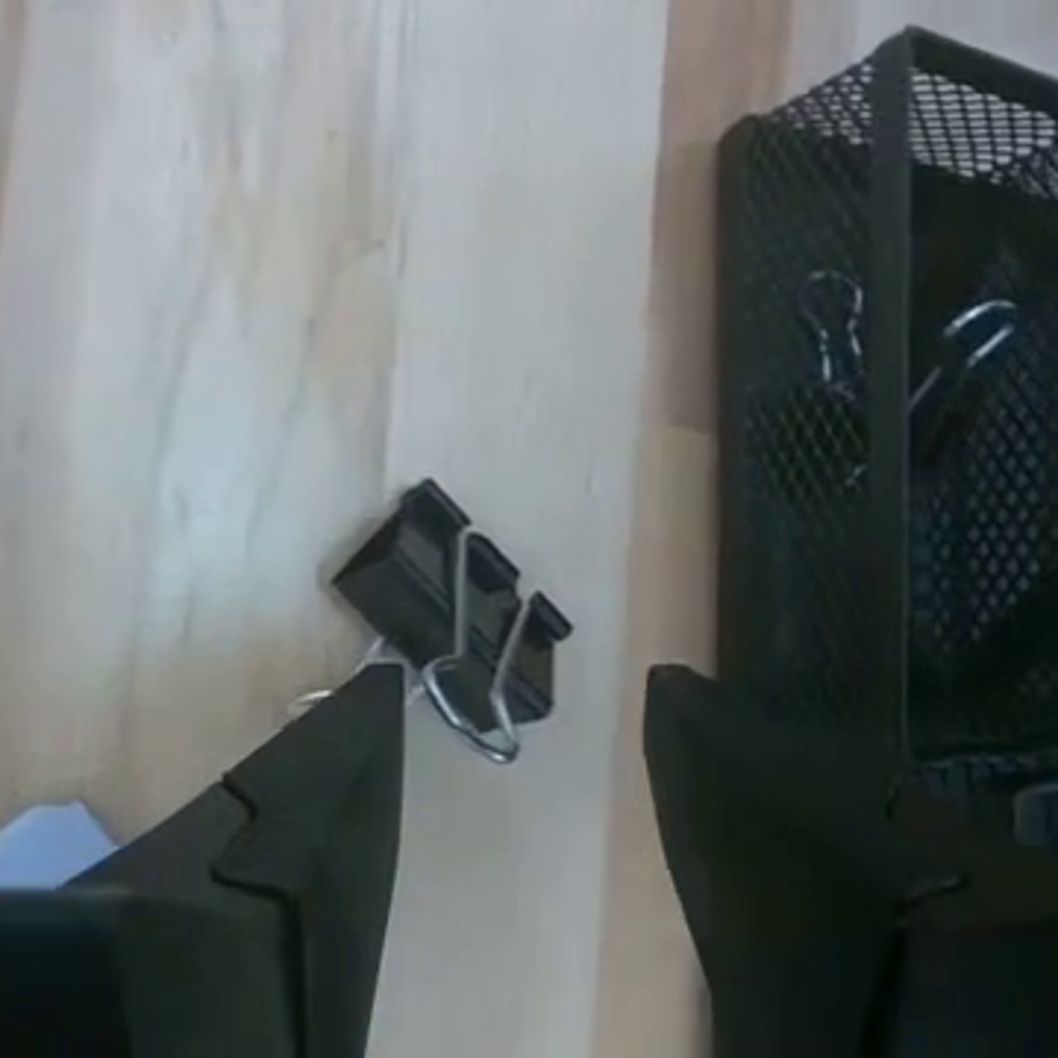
What would the black binder clip at <430, 583> measure tip to tip? Answer in metres.
Answer:
0.035 m
how wide would u say the black binder clip at <430, 583> is
Answer in metres.
Answer:
0.020 m
Depth reading at the black binder clip at <430, 583>? Answer in metres.
Answer:
0.130 m
